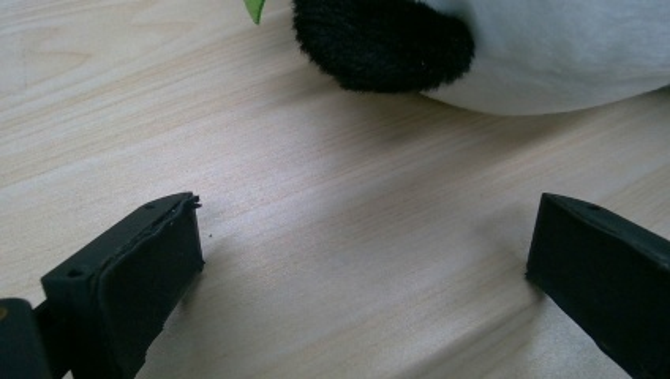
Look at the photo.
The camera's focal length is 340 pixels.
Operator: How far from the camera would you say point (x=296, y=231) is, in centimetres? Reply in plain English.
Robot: Measured from the camera, point (x=296, y=231) is 10.3 cm away.
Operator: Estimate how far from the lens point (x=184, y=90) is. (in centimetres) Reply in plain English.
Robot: Measured from the camera, point (x=184, y=90) is 12.7 cm away.
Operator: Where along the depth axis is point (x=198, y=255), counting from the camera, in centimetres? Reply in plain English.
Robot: Looking through the camera, point (x=198, y=255) is about 8.8 cm away.
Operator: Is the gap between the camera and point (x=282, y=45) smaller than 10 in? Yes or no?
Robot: Yes.
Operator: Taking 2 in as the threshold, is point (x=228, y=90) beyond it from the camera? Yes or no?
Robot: Yes.
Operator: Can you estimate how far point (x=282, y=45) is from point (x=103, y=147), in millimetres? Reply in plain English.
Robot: The direct distance between point (x=103, y=147) and point (x=282, y=45) works out to 76 mm.
